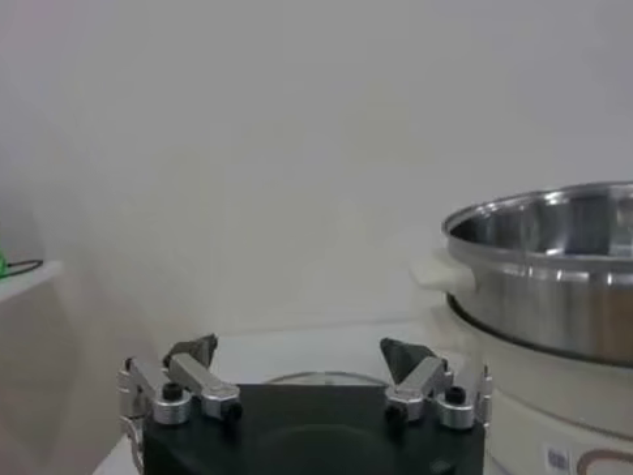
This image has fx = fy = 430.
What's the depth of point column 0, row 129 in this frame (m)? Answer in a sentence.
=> Point column 0, row 129 sits 0.765 metres from the camera.
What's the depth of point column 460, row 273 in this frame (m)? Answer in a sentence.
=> Point column 460, row 273 sits 0.376 metres from the camera.
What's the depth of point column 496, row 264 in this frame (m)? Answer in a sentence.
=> Point column 496, row 264 sits 0.342 metres from the camera.
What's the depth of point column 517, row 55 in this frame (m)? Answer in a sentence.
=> Point column 517, row 55 sits 0.643 metres from the camera.
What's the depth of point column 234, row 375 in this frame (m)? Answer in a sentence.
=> Point column 234, row 375 sits 0.656 metres from the camera.
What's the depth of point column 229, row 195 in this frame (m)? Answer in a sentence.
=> Point column 229, row 195 sits 0.749 metres from the camera.
